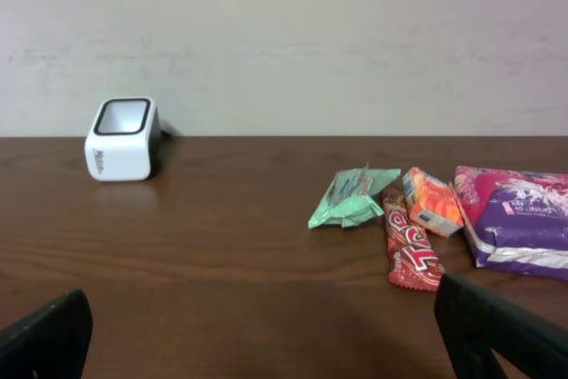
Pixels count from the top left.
Quick one: lateral offset from the jaws to the teal packet at 347,205 in inches?
Answer:
3.9 right
Check whether the white scanner at 123,137 lies right of the TCP.
Answer:
no
How far forward, along the gripper's axis, is the white scanner at 123,137 from the tips of the jaws in inches? Number only.
Answer:
14.8
Should the jaws be shifted right to match up with the small packet at 429,196?
Answer:
yes
